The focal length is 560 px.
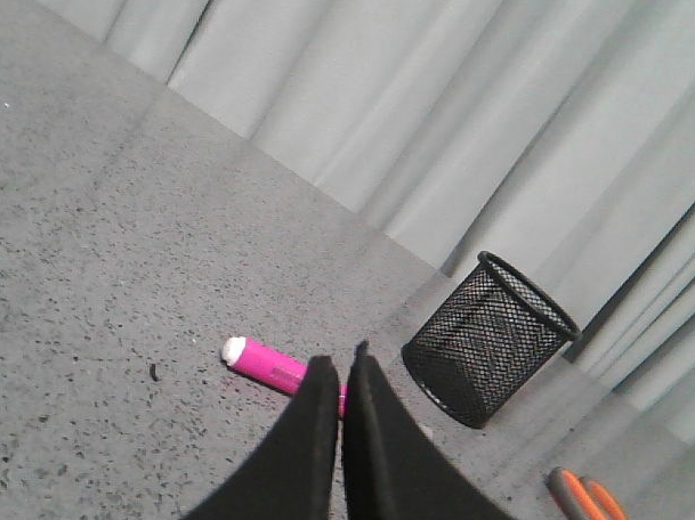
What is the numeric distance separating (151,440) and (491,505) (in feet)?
0.574

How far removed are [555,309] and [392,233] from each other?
0.296m

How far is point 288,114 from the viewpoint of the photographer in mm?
649

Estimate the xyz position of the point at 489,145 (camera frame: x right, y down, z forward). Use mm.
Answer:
(166, -134, 655)

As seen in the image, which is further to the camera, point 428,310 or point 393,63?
point 393,63

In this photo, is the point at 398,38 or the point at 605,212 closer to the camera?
the point at 398,38

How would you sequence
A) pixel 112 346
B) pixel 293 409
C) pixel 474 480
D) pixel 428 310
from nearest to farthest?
pixel 293 409 → pixel 112 346 → pixel 474 480 → pixel 428 310

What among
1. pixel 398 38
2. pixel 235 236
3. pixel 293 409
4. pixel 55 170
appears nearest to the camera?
pixel 293 409

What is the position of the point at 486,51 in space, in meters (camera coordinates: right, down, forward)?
(0.159, -0.238, 0.637)

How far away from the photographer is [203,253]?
35.4 centimetres

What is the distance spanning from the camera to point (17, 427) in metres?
0.183

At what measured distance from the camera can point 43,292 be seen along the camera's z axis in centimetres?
23.7

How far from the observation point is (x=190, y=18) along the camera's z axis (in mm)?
571

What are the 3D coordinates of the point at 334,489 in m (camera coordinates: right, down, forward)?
(-0.006, 0.103, 0.258)

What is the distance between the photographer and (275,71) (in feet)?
1.989

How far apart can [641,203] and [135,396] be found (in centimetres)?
71.1

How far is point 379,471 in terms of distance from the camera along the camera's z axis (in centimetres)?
7.4

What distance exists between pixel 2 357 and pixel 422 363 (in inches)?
10.85

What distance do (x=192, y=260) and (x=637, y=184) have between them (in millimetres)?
625

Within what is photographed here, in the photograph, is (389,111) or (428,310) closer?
(428,310)

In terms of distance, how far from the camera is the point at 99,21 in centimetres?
56.6

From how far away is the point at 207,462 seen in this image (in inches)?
8.74

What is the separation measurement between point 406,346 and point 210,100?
0.357 meters
